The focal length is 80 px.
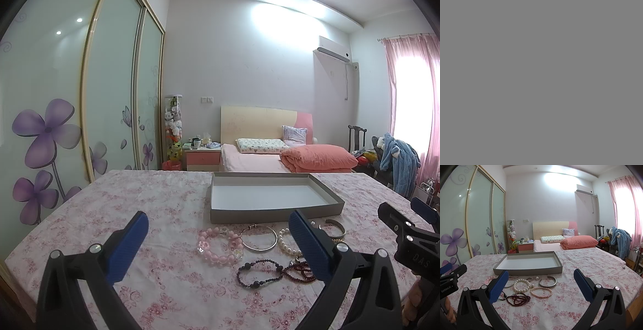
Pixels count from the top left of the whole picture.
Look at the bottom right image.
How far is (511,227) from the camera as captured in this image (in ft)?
7.037

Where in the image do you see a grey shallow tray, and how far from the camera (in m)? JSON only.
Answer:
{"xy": [528, 272], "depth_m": 0.319}

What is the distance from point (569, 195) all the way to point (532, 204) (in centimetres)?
137.2

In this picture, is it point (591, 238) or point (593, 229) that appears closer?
point (591, 238)

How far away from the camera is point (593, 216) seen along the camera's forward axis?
95.65 inches

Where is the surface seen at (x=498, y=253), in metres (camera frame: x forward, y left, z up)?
(1.758, 1.066, -0.143)

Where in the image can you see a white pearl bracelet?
(521, 285)

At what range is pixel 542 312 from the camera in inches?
6.02

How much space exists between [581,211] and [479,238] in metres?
3.095

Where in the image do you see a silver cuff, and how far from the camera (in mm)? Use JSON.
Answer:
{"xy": [548, 282], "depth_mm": 278}

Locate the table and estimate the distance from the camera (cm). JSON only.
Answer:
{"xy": [592, 273], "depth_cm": 29.0}

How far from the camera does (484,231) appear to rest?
1.230 m

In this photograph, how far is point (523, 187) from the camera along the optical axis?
2018 millimetres

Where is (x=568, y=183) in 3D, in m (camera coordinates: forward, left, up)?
(2.038, -0.996, 2.360)

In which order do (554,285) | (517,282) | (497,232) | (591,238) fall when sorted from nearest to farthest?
1. (554,285)
2. (517,282)
3. (591,238)
4. (497,232)

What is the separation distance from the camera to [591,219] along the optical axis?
2461 millimetres

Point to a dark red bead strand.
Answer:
(519, 300)

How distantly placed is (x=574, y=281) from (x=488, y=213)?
6.158ft

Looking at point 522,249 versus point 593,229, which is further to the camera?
point 593,229

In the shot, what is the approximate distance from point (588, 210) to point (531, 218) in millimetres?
2184

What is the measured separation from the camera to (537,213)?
230.1cm

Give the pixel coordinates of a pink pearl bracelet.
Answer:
[541, 291]

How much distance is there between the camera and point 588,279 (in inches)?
2.85
